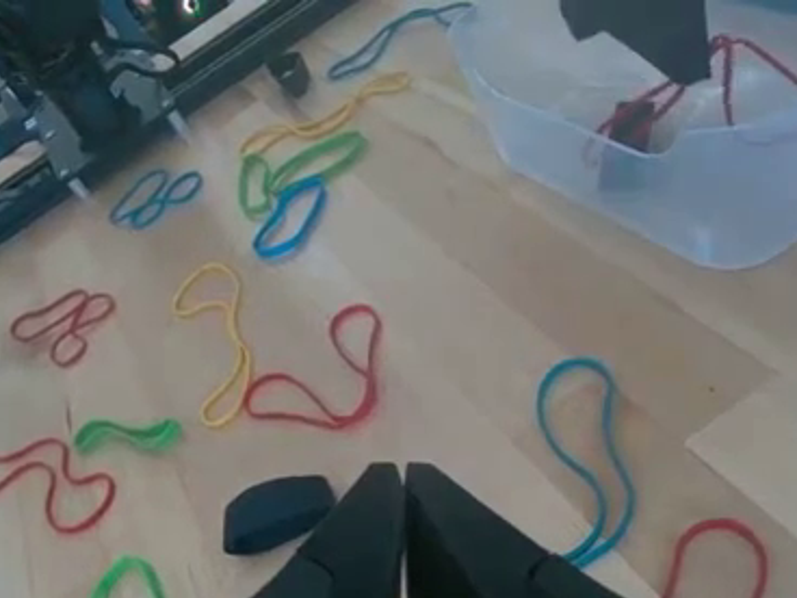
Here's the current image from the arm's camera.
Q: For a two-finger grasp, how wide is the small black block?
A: 28mm
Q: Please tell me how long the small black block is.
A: 51mm
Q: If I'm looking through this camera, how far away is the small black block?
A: 305mm
